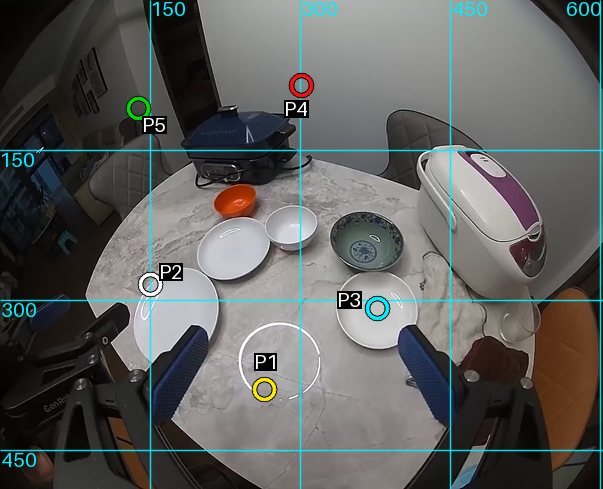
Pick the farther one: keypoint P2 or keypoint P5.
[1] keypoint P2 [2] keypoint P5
2
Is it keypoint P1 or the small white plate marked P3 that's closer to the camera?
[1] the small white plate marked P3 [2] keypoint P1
2
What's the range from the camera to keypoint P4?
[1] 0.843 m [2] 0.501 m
1
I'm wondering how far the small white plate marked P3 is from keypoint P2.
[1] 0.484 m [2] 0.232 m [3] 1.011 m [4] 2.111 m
1
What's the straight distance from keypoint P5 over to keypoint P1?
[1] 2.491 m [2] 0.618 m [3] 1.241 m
1
